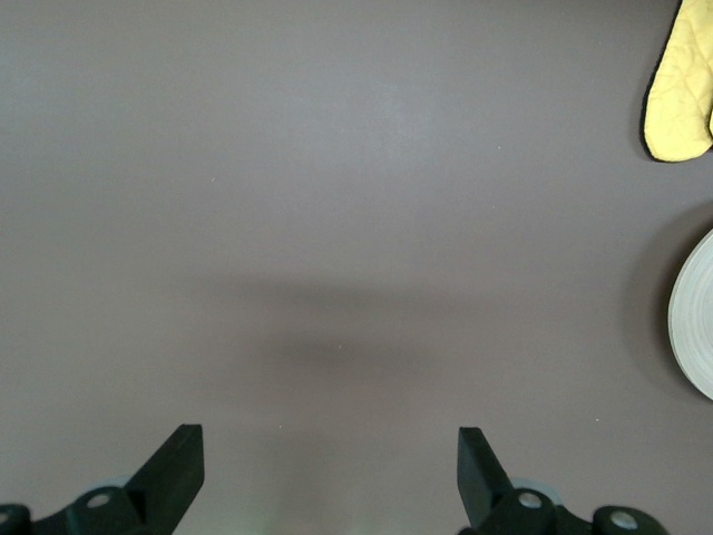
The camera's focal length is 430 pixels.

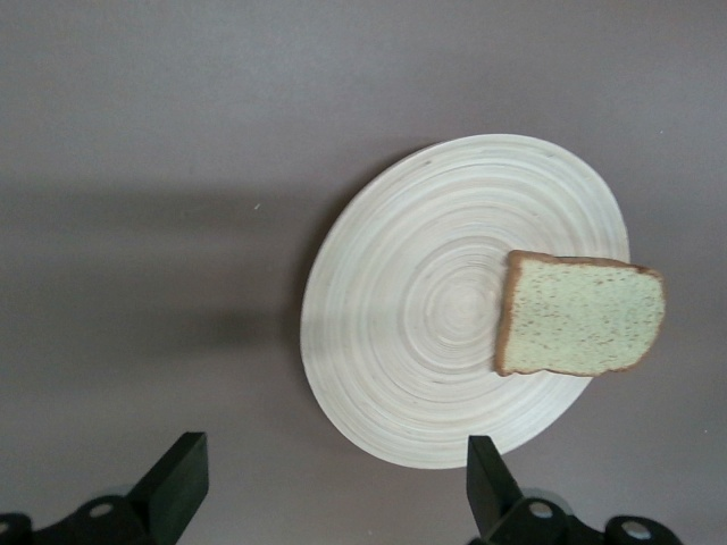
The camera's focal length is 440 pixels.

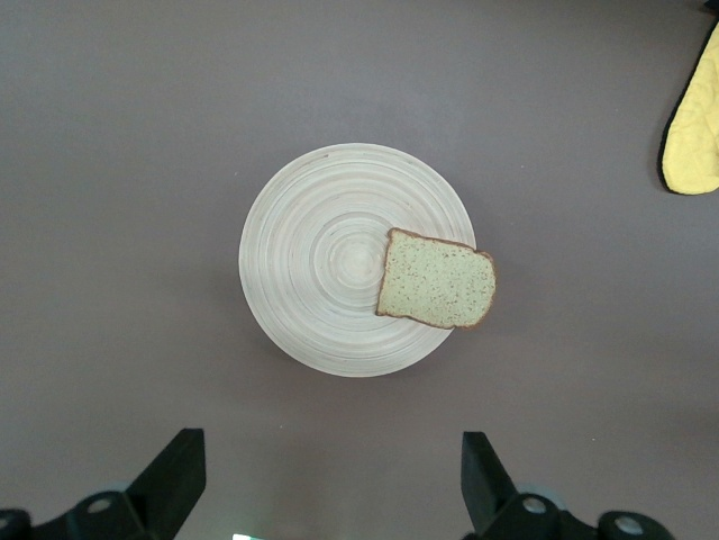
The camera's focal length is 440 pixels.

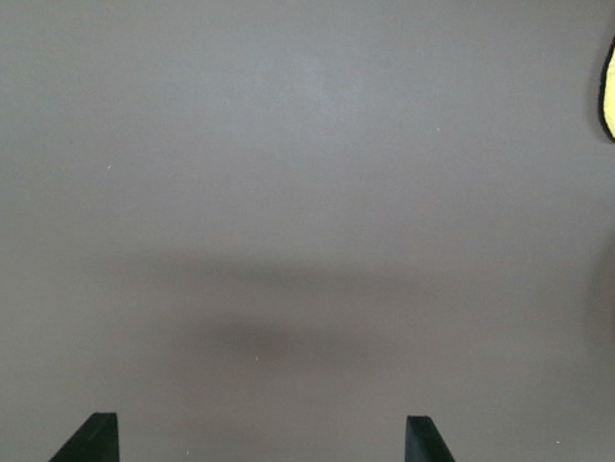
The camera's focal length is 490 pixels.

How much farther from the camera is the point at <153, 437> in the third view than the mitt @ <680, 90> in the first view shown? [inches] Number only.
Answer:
4.4
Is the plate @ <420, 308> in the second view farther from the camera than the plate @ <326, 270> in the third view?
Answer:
No.
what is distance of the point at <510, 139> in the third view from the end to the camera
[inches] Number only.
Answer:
12.6
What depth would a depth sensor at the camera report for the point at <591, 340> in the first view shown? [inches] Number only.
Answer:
23.4
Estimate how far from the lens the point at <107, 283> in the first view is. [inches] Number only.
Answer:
23.1
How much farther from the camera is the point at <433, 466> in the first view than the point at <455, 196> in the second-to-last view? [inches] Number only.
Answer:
3.9
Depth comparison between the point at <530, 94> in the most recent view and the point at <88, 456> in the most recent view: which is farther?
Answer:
point at <530, 94> in the most recent view
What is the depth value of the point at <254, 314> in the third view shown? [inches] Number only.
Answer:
22.1
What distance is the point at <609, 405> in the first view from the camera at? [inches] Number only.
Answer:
24.1
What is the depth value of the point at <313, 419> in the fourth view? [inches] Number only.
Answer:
23.1
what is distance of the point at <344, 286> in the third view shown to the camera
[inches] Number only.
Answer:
23.0
